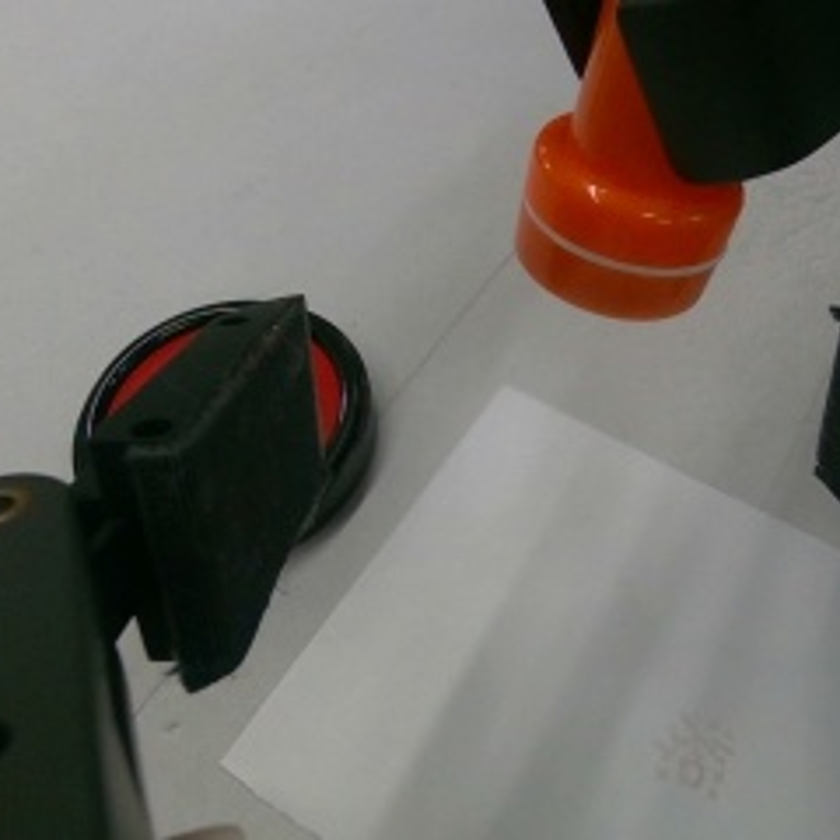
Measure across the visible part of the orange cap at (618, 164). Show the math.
Physical span ≈ 2.4 cm
Edges: (543, 126), (730, 222)
Span in the image = √((730 - 543)² + (222 - 126)²) = 210 px
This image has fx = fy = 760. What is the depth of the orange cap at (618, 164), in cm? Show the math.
Distance from the camera = focal length × physical span / span in the image = 760 × 2.4 / 210 = 8.7 cm
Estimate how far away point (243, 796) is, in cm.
14.5
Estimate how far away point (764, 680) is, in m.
0.155
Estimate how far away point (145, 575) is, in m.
0.073
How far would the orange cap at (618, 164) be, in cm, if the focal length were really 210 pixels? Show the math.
Distance from the camera = focal length × physical span / span in the image = 210 × 2.4 / 210 = 2.4 cm
